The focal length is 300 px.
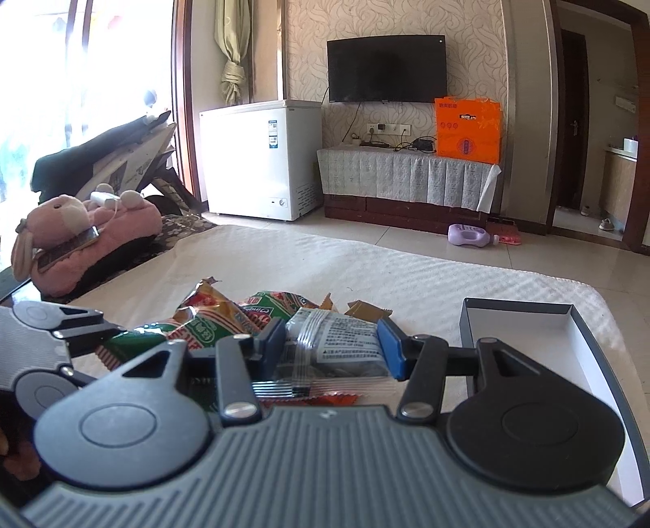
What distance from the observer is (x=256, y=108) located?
1.875 m

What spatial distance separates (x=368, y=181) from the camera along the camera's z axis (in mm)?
1993

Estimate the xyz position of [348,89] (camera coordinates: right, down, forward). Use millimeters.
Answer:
(139, -1277, 2129)

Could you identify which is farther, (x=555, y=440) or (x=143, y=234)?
(x=143, y=234)

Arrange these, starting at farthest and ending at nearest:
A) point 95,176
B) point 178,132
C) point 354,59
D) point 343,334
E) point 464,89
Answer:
point 178,132
point 354,59
point 464,89
point 95,176
point 343,334

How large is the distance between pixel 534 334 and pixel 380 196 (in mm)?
1747

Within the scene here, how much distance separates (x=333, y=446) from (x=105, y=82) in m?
2.640

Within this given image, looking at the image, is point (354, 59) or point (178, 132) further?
point (178, 132)

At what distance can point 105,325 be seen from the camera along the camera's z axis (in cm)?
17.9

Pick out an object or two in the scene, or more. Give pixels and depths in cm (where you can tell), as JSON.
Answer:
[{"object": "grey box", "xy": [577, 325], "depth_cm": 28.6}, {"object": "clear packet", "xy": [337, 341]}]

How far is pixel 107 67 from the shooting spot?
1.501 m

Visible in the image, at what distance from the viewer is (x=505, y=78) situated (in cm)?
164.1

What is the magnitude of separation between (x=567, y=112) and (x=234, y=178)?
3534mm

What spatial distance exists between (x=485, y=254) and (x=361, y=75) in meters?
1.588

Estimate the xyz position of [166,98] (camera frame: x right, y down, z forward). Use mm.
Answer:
(-1425, -1334, 2084)

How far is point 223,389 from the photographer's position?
0.063 m

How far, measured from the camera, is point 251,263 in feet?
1.838

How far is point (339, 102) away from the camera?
2218mm
